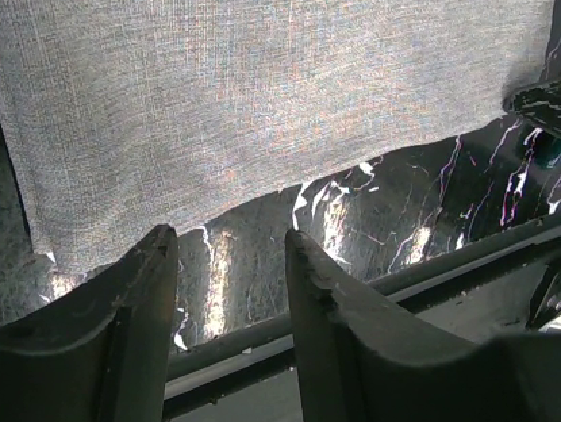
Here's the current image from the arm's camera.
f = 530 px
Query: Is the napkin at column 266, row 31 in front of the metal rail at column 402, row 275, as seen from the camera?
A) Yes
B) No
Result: A
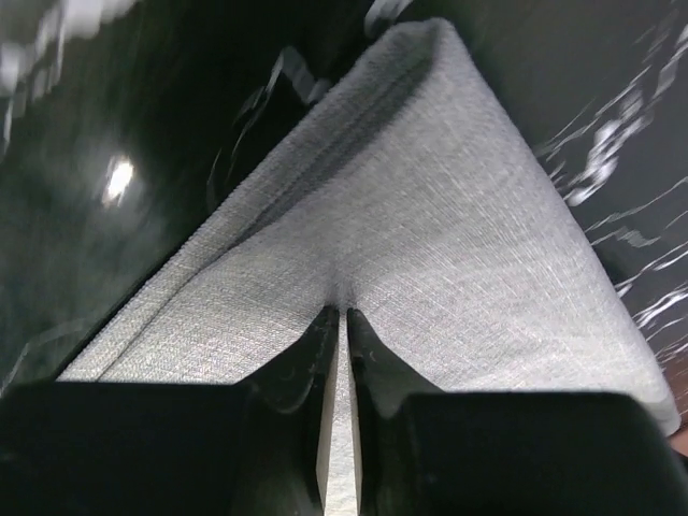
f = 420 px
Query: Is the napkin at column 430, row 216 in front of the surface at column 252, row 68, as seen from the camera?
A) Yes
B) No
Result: B
